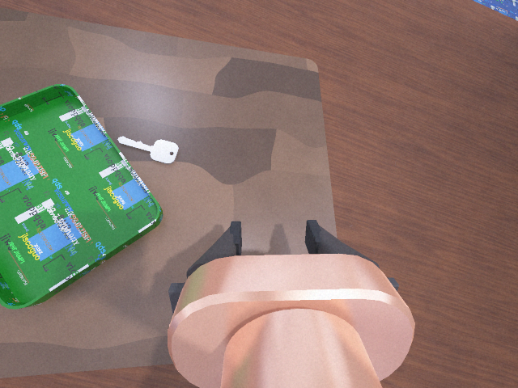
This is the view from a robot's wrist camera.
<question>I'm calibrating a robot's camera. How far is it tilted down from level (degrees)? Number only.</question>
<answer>69</answer>
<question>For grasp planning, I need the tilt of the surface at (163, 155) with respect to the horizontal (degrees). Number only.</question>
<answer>0</answer>
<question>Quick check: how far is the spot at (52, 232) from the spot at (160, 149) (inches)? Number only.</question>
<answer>4</answer>
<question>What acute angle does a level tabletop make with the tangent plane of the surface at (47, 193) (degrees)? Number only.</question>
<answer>0</answer>
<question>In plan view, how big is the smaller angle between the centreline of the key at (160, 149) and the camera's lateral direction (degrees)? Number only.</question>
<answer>12</answer>
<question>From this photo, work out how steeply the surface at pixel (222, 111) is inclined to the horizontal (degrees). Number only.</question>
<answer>0</answer>
